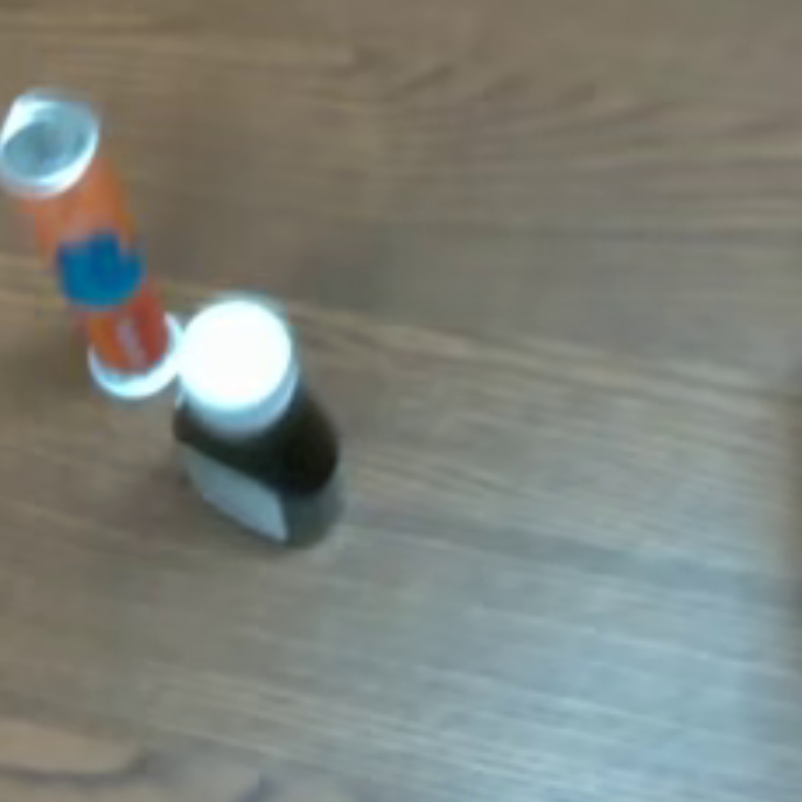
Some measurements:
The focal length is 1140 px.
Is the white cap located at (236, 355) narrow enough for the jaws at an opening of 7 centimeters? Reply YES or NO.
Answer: YES
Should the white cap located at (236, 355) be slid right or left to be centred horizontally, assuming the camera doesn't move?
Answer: right
